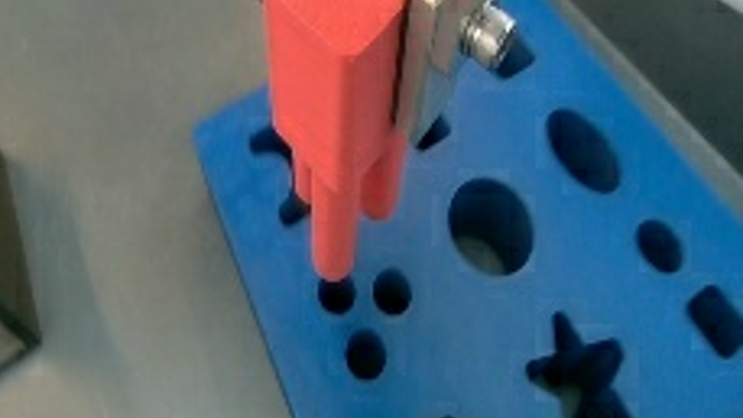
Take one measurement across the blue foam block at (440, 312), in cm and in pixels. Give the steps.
Physical size ≈ 23.2 cm
Edges: (280, 372), (721, 208)
Apparent size = √((721 - 280)² + (372 - 208)²) = 471 px
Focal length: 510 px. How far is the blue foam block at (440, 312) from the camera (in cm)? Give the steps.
Depth = focal length · physical size / apparent size = 510 · 23.2 / 471 = 25.1 cm
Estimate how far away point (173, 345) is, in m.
0.29
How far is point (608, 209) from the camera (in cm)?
26.0
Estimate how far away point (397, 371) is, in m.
0.23
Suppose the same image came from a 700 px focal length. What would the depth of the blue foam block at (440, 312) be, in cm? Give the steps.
Depth = focal length · physical size / apparent size = 700 · 23.2 / 471 = 34.5 cm
